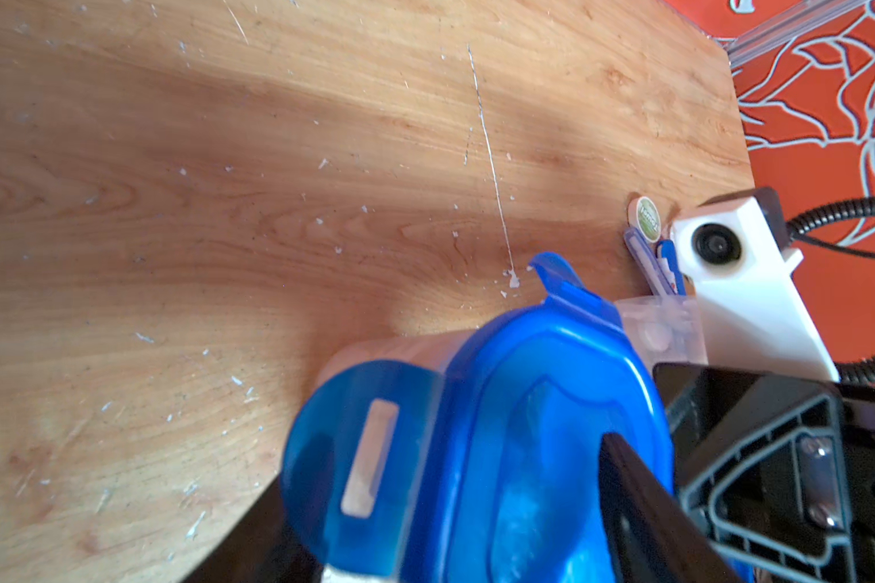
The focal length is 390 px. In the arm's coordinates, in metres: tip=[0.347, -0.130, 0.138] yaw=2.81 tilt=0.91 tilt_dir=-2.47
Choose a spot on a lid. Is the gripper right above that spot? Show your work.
Lid: pixel (475, 510)
Going straight down, the gripper lands at: (472, 453)
Gap right in the image ≈ -0.011 m
Gap up in the image ≈ -0.005 m
Image right, in the arm's axes = (cos(yaw), sin(yaw)) = (cos(2.81), sin(2.81)) = (-0.946, 0.326)
Image up, in the arm's axes = (-sin(yaw), cos(yaw)) = (-0.326, -0.946)
Move = gap right * image right + gap up * image up = -0.011 * (-0.946, 0.326) + (-0.005) * (-0.326, -0.946) = (0.012, 0.001) m
New position = tip + move = (0.347, -0.130) + (0.012, 0.001) = (0.359, -0.129) m
Distance to move = sqrt(0.012^2 + 0.001^2) = 0.012 m
Lined up (within 0.02 m)? 0.012 < 0.02, so yes
